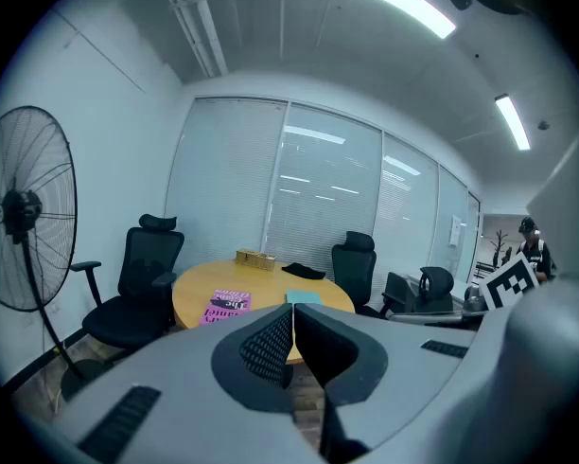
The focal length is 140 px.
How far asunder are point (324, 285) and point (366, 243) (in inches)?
24.23

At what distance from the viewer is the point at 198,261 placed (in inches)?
47.98

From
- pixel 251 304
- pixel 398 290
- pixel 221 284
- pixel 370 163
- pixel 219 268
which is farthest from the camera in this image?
pixel 370 163

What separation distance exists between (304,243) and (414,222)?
4.515ft

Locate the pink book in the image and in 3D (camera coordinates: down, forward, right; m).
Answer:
[226,305], at (0.274, 0.473, -0.235)

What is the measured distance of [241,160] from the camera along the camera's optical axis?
1.172 metres

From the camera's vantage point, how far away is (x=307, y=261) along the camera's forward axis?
1.306 m

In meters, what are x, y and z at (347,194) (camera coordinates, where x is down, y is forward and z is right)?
(-0.358, 1.283, 0.552)

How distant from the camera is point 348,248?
120.1 cm

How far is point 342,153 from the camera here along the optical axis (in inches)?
48.88

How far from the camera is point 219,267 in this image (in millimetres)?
873

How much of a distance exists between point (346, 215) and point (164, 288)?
4.713 ft

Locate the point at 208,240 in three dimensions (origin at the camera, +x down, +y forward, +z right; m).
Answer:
(0.072, 1.212, -0.744)

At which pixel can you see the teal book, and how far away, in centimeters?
[303,297], 63.4 centimeters

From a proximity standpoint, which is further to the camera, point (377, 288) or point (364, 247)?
point (377, 288)

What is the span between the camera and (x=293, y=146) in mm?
1201

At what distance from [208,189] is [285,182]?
2.289 feet

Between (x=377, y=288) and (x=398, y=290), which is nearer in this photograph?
(x=398, y=290)

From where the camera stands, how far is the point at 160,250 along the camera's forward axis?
2.859 feet
